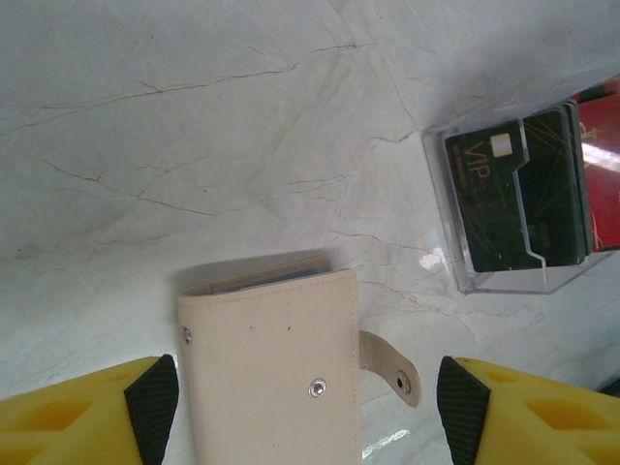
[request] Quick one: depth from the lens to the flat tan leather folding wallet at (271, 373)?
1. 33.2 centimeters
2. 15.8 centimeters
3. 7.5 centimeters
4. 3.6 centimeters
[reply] 2
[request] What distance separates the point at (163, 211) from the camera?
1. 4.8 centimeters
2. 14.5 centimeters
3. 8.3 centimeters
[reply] 2
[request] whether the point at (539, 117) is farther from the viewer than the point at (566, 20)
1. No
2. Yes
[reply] 1
